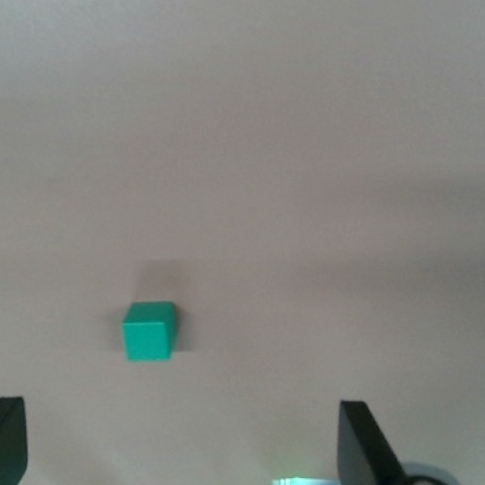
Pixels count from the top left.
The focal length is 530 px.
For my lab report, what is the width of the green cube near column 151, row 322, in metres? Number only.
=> 0.059
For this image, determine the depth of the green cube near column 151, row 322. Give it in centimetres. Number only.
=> 58.5
